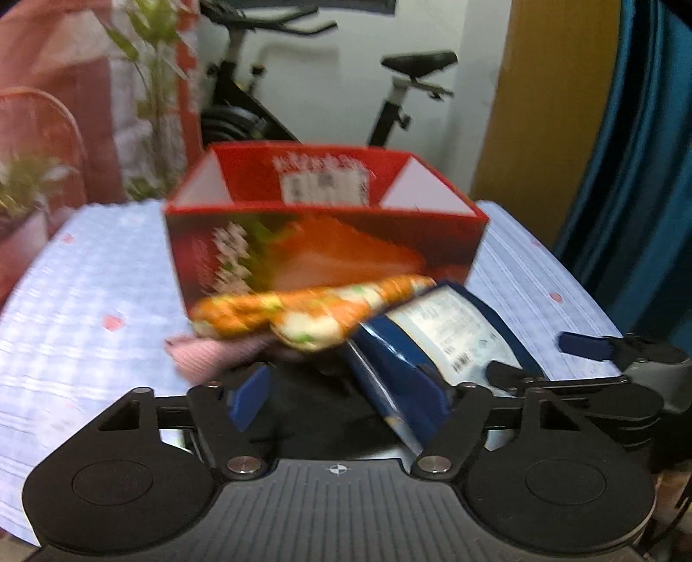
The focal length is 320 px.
Tell me which of the surface at (206, 202) and the surface at (494, 324) is more distant from the lens. The surface at (206, 202)
distance from camera to the surface at (363, 75)? 1.08 m
Of the surface at (337, 319) and the surface at (312, 52), which one is farther from the camera? The surface at (312, 52)
